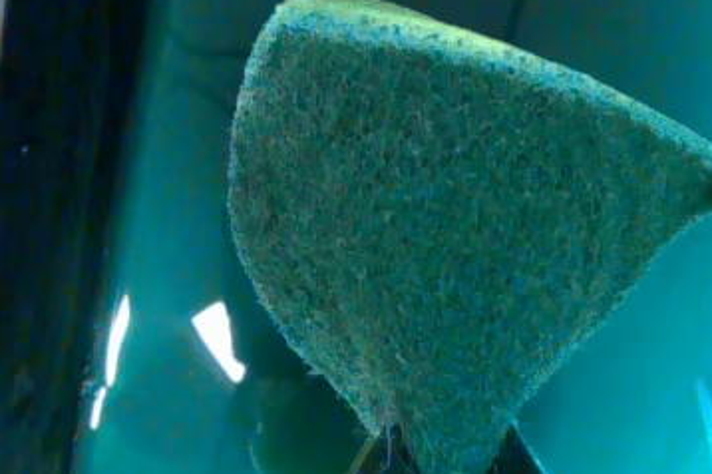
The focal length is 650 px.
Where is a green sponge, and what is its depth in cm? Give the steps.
Pixel: (444, 243)
Endpoints: (233, 126), (563, 359)
Size in the image = sqrt((563 - 233)^2 + (359 - 126)^2) = 404 px
Physical size ≈ 5.3 cm
Distance = focal length * physical size / size in the image = 650 * 5.3 / 404 = 8.5 cm
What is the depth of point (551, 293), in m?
0.081
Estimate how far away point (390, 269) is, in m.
0.081
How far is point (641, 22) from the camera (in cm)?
13.0
